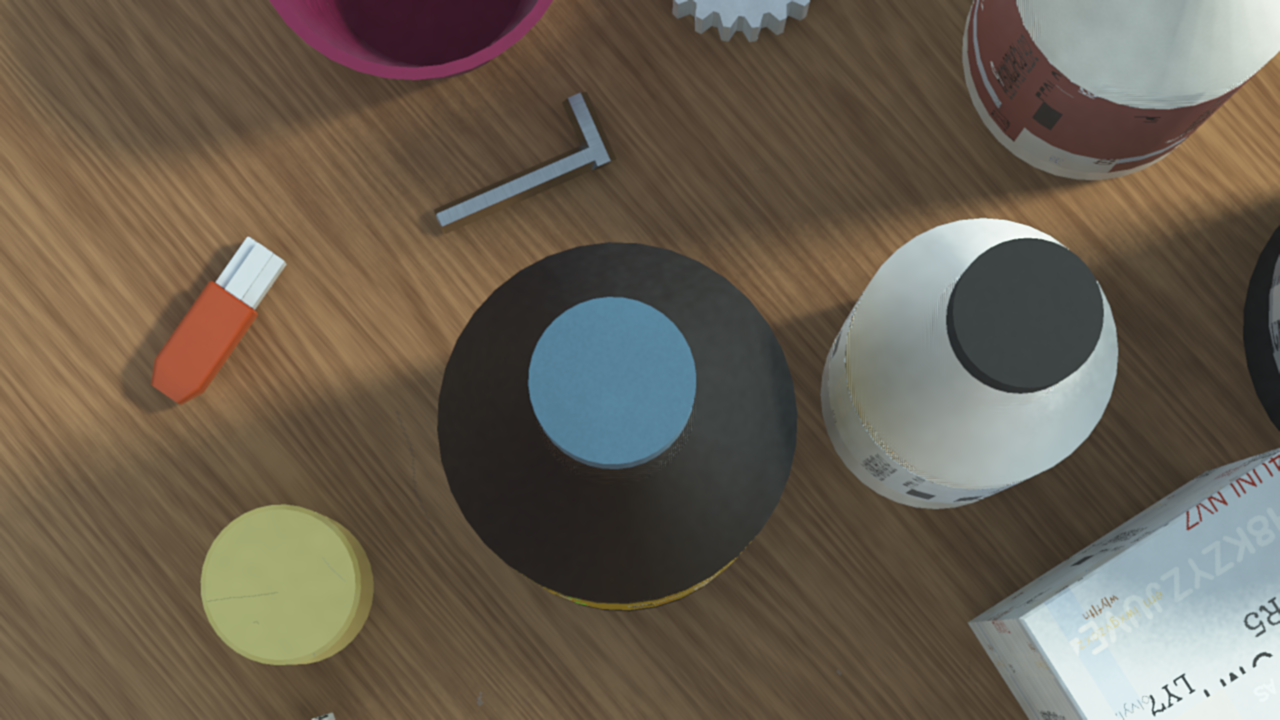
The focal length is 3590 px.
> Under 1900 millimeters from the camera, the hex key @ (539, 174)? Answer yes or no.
Yes.
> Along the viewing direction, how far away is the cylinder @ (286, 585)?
I'd estimate 895 millimeters.
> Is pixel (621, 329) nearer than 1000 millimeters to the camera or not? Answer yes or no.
Yes.
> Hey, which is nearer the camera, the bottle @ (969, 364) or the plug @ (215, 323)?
The closer one is the bottle.
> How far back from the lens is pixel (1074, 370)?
Maybe 712 millimeters.
